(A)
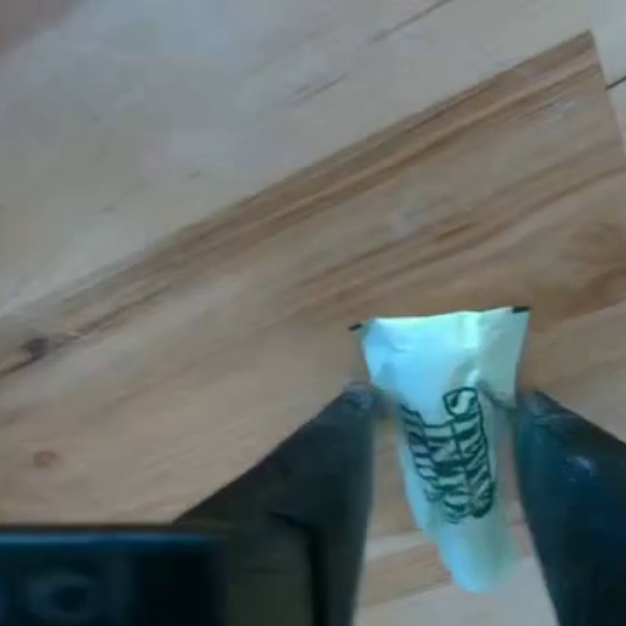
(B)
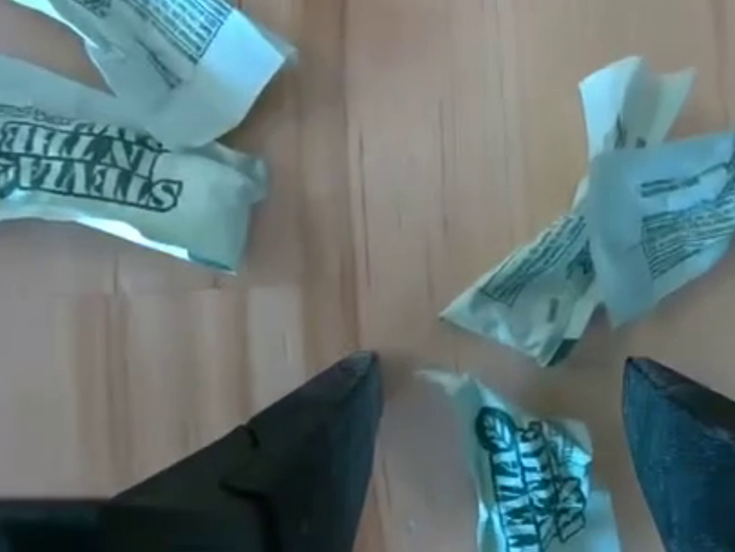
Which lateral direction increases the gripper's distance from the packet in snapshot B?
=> Right
